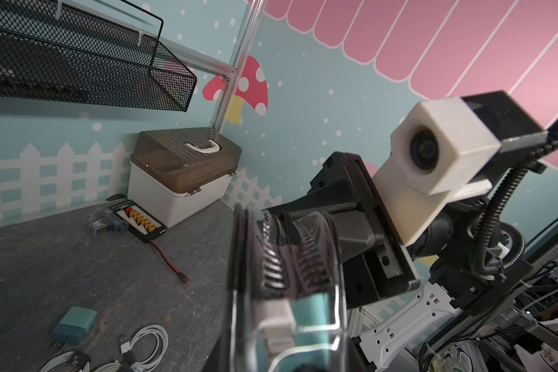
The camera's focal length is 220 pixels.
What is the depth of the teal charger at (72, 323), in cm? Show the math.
Actual size ≈ 4.7 cm
Edges: (63, 317), (86, 334)
Apparent size = sqrt((86 - 63)^2 + (334 - 317)^2) = 29 px
Depth = focal length * actual size / apparent size = 220 * 4.7 / 29 = 35.7 cm
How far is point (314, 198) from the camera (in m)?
0.141
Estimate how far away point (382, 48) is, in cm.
61.7
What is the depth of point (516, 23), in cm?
49.9
